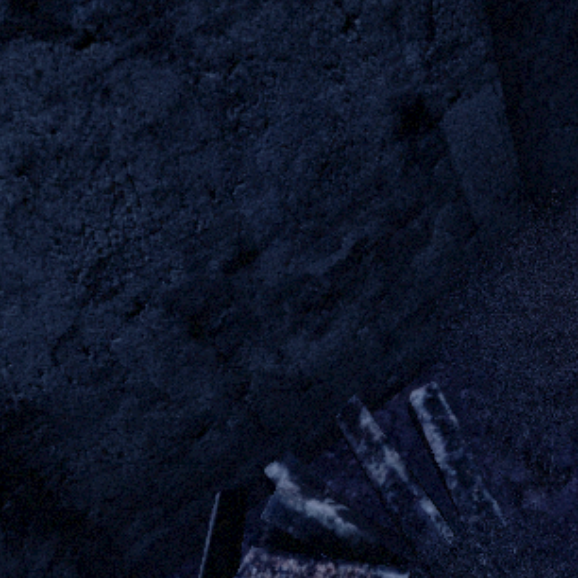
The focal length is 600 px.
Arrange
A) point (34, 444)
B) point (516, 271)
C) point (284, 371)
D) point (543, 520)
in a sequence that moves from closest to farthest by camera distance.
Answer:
point (543, 520) < point (34, 444) < point (284, 371) < point (516, 271)

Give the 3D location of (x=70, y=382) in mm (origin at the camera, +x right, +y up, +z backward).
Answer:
(-891, -408, -2653)

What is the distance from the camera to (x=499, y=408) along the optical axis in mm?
3012

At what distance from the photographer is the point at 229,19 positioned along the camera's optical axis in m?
2.46

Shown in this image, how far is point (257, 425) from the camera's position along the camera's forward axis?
3.11 metres

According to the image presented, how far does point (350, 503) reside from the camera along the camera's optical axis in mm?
2994

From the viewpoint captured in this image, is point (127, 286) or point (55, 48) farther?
point (127, 286)

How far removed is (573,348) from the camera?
2.54m

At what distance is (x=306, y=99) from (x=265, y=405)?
4.80 feet

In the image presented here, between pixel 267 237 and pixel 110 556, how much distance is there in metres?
1.75

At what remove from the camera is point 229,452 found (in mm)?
3094

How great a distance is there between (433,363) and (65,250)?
2.05m

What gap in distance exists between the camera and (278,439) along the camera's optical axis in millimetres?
3197

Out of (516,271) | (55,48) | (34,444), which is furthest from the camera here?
(516,271)

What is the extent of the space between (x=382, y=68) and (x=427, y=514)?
1.99m

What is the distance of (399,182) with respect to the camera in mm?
2982

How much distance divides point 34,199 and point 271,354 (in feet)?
3.95

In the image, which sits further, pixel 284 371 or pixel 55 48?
pixel 284 371

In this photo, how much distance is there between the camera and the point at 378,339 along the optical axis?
10.7 feet

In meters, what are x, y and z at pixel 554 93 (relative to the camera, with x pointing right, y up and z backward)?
(1.42, 1.03, -3.19)

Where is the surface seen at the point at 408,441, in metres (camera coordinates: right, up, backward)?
(0.65, -0.83, -3.13)

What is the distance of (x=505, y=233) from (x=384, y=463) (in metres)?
1.47

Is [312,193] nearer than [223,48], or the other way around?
[223,48]
